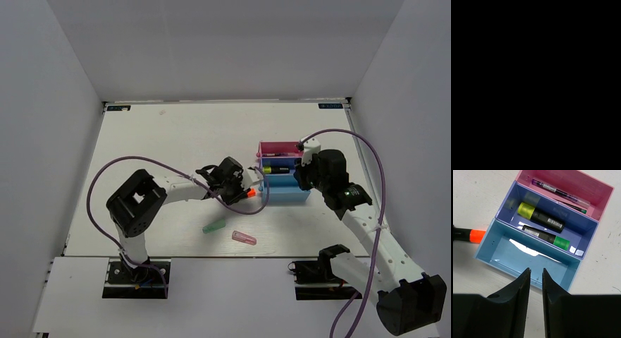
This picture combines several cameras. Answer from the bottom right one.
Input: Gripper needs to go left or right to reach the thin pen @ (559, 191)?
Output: Should be right.
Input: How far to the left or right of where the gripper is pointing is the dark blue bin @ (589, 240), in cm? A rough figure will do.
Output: About 9cm to the right, I think.
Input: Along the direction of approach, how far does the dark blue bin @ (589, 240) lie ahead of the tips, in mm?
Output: The dark blue bin @ (589, 240) is 95mm ahead.
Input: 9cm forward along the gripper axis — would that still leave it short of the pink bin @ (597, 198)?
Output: yes
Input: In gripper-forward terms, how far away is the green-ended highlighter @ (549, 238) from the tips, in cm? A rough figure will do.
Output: I'd say 13cm.
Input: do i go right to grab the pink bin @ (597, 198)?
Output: yes
